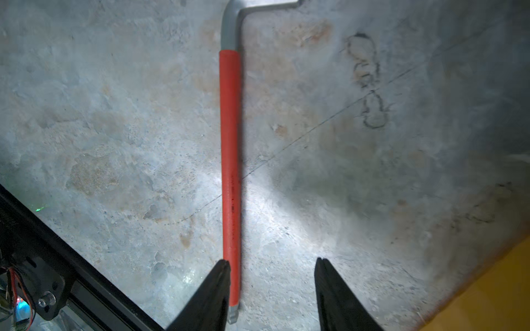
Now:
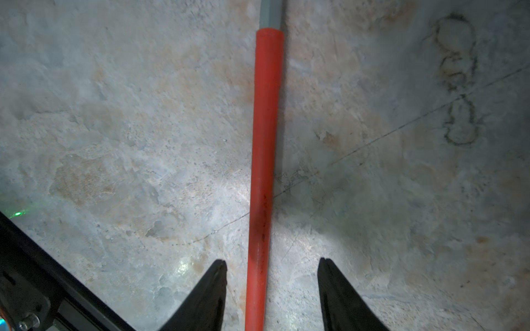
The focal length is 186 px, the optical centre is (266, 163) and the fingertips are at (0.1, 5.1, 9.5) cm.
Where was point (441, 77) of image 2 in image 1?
[356, 78]
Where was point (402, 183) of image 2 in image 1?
[337, 161]
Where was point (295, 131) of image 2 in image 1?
[254, 125]
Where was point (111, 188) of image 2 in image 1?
[115, 180]
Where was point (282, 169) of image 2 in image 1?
[247, 155]
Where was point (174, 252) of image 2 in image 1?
[166, 231]
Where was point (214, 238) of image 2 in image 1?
[198, 216]
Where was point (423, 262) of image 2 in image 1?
[360, 224]
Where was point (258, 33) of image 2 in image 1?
[220, 53]
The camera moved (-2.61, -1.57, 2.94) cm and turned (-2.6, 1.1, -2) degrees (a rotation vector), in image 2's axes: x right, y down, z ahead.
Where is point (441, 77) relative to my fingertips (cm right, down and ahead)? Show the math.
Same point in image 1: (356, 78)
Lens distortion: small
Corrected for the turn = (356, 78) rotated by (2.6, -1.1, 2) degrees = (357, 72)
Parallax in x = 357 - 441 = -84 px
Pixels from centre = 357 - 266 = 91 px
Depth = (focal length · move right - pixels from centre · move ahead) / parallax = (186 · (-2.61) - 91 · 2.94) / (-84) = (-485.46 - 267.54) / (-84) = -753 / (-84) = 9.0 cm
Right of the camera ≈ 8.5 cm
Down from the camera ≈ -3.9 cm
From the fingertips = (right, down, depth) - fingertips = (8.5, -3.9, 9.0) - (0.1, 5.1, 9.5) = (8.4, -9.0, -0.5) cm
Would closing now pinch that exact spot? no
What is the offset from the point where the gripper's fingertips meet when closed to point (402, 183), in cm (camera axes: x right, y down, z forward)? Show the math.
Same point in image 1: (337, 161)
Lens distortion: small
Corrected for the turn = (337, 161) rotated by (2.6, -1.1, 2) degrees = (333, 155)
Parallax in x = 333 - 402 = -69 px
Pixels from centre = 333 - 266 = 67 px
Depth = (focal length · move right - pixels from centre · move ahead) / parallax = (186 · (-2.61) - 67 · 2.94) / (-69) = (-485.46 - 196.98) / (-69) = -682.44 / (-69) = 9.9 cm
Right of the camera = (x - centre x) · depth / focal length = (402 - 266) · 9.9 / 186 = 7.2 cm
Down from the camera = (y - centre y) · depth / focal length = (183 - 163) · 9.9 / 186 = 1.1 cm
From the fingertips = (right, down, depth) - fingertips = (7.2, 1.1, 9.9) - (0.1, 5.1, 9.5) = (7.1, -4.0, 0.4) cm
Would closing now pinch that exact spot? no
